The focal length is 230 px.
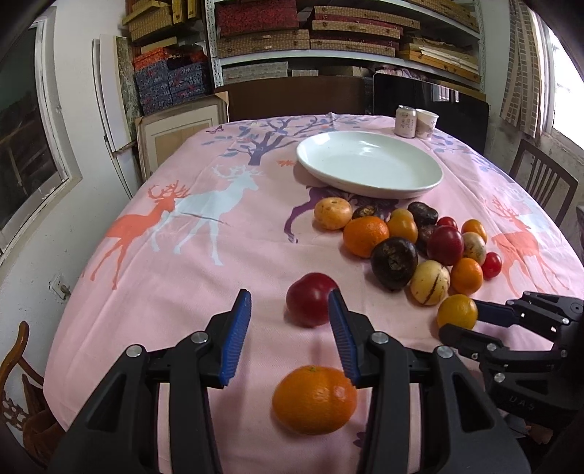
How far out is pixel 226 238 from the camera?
0.250m

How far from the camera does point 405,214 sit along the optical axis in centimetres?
23.5

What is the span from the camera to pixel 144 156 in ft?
3.891

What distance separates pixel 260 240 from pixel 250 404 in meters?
0.169

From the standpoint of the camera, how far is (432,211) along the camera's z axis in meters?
0.241

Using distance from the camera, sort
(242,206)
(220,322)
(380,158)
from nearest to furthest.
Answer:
(220,322) < (242,206) < (380,158)

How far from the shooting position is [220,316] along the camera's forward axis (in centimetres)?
9.4

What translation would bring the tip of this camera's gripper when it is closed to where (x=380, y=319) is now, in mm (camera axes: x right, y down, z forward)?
(76, 31, 36)

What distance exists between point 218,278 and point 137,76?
1.705m

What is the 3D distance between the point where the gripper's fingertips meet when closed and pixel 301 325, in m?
0.049

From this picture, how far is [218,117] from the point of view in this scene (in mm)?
1128

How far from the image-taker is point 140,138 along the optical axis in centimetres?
112.4

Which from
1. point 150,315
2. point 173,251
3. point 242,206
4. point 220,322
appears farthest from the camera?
point 242,206

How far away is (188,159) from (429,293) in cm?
51.1

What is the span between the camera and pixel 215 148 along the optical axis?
0.498 m

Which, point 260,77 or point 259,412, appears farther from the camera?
point 260,77

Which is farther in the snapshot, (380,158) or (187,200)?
(380,158)

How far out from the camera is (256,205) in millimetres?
299

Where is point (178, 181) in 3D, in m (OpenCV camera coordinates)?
(-0.205, -0.110, 0.373)

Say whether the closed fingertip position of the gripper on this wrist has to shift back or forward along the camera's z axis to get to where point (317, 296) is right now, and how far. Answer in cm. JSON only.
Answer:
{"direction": "forward", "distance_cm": 2.1}

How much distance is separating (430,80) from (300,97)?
0.952 meters

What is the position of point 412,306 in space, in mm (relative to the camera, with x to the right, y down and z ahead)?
(110, 58, 172)

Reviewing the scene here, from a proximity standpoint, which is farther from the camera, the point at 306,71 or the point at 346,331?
the point at 306,71

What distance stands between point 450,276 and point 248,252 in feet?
0.686

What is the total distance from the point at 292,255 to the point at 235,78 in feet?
4.426

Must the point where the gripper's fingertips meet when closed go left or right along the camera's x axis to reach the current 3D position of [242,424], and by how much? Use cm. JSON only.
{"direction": "left", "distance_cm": 2.9}

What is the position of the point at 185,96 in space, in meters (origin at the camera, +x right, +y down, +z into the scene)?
(-0.678, -0.942, 1.135)
